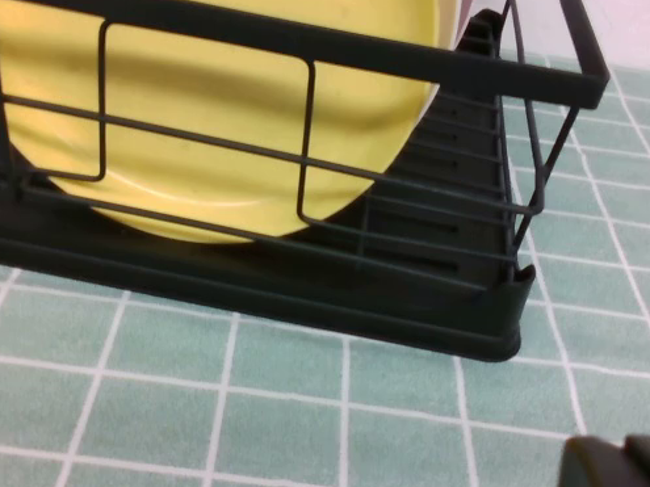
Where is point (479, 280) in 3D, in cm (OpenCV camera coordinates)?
(7.2, 1.7, 37.4)

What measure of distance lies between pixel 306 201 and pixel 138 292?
0.085 meters

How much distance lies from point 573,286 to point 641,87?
240 millimetres

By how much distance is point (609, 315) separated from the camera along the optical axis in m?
0.387

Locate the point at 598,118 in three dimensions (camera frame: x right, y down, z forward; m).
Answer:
(0.177, -0.081, 0.530)

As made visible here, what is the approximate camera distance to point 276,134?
345 mm

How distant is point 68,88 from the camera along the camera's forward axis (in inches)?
13.51

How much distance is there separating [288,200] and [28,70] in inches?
4.90

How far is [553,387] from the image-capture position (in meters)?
0.345

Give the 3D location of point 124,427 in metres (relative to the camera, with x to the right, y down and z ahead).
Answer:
(-0.075, 0.069, 0.293)

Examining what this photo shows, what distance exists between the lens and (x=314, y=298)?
0.347m

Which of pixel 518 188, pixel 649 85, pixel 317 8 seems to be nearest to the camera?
pixel 317 8

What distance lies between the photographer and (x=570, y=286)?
398mm

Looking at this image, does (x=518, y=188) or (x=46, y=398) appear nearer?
(x=46, y=398)

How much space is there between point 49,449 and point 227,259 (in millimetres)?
114

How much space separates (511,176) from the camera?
1.507 ft

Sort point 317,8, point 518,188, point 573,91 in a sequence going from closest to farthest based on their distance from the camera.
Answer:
point 573,91 → point 317,8 → point 518,188

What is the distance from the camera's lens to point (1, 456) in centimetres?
27.5

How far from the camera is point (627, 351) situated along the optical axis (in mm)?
370

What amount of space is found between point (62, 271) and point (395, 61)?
0.179 metres

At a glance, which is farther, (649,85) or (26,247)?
(649,85)

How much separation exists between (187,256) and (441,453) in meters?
0.138

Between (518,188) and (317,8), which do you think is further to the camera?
(518,188)
